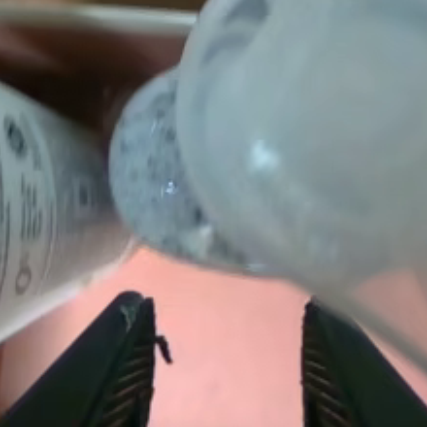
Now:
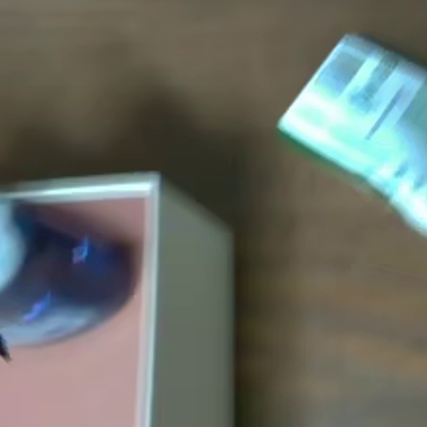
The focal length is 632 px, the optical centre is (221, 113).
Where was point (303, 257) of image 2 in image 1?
out of view
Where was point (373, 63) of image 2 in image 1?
out of view
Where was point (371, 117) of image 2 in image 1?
out of view
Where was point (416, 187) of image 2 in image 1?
out of view
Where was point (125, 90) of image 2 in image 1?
out of view
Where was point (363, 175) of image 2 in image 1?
out of view
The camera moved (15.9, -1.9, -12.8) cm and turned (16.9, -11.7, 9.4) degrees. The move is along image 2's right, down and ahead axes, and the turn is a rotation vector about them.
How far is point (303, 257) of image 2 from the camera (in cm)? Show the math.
Match in image 1: out of view, so can't triangulate
Depth by eye ≈ 29.1 cm
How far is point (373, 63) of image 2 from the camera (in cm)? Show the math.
Match in image 1: out of view, so can't triangulate
Depth by eye ≈ 28.5 cm
